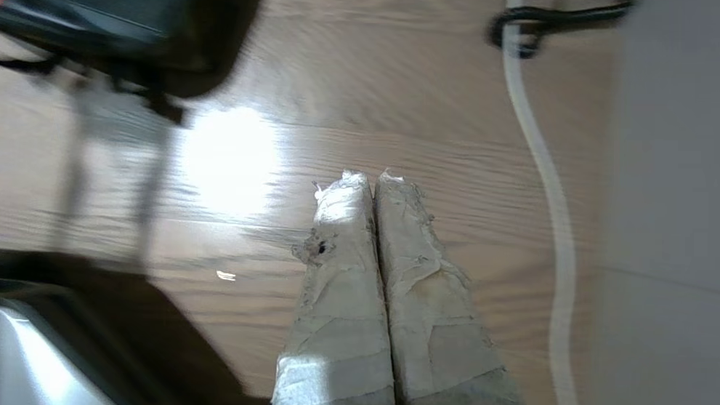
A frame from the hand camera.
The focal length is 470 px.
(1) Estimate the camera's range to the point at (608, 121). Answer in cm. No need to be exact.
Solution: 64
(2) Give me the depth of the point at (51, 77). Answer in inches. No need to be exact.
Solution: 22
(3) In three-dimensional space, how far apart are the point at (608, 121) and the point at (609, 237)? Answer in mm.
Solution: 153
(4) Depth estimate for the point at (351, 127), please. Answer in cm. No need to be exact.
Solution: 61
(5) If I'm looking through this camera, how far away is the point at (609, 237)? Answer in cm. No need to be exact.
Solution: 61
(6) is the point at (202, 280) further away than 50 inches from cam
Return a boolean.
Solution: False
